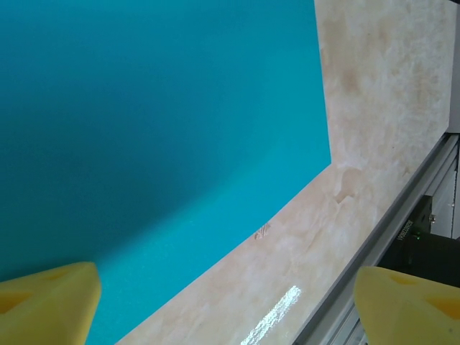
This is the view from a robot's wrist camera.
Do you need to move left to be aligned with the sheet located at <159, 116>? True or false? true
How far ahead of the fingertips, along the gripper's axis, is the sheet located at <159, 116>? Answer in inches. 1.5
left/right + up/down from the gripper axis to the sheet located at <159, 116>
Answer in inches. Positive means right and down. [-1.0, -1.8]
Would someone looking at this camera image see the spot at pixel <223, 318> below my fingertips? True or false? true
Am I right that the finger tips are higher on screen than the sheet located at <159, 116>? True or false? false
